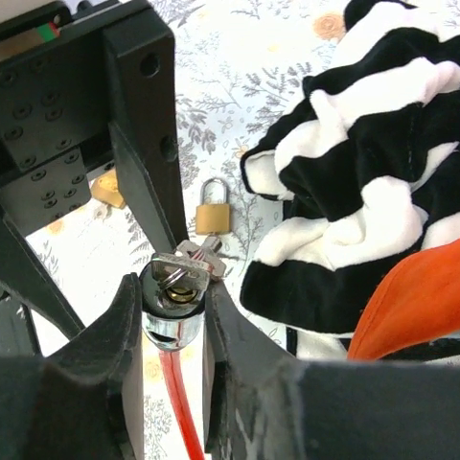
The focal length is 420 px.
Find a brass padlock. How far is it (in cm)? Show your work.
Position in the image: (213, 213)
Edge pixels: (197, 206), (230, 206)
Size in pixels = 230 − 197 = 33 px
Physical size ≈ 3.5 cm
Depth = focal length × physical size / size in pixels = 420 × 3.5 / 33 = 44.5 cm
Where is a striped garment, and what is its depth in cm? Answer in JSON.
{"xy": [407, 158], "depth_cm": 30.7}
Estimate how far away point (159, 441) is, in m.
0.394
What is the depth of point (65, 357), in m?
0.077
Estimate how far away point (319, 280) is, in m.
0.333
